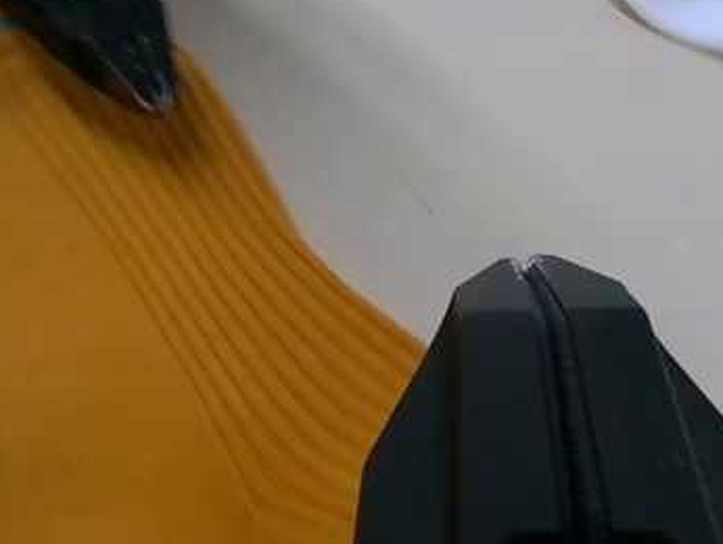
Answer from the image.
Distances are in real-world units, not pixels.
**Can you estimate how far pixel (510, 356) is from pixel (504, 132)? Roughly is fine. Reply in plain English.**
Roughly 137 mm.

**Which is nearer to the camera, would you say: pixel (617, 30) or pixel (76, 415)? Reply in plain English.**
The nearer one is pixel (76, 415).

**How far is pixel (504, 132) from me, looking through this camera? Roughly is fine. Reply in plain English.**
About 198 mm.

